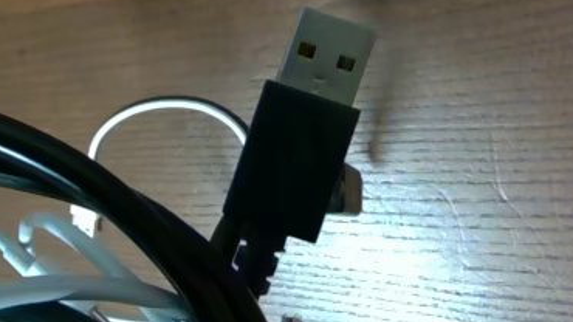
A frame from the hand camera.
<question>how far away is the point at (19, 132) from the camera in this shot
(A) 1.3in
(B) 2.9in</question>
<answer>(B) 2.9in</answer>
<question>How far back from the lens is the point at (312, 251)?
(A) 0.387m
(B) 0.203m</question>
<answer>(B) 0.203m</answer>
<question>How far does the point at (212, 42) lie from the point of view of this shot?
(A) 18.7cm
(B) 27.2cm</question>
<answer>(A) 18.7cm</answer>
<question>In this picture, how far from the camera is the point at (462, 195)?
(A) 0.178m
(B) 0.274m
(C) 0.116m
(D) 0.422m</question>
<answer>(A) 0.178m</answer>
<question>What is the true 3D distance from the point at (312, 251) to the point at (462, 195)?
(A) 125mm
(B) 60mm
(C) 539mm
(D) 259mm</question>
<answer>(B) 60mm</answer>
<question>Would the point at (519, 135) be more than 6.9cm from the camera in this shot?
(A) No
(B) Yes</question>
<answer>(B) Yes</answer>
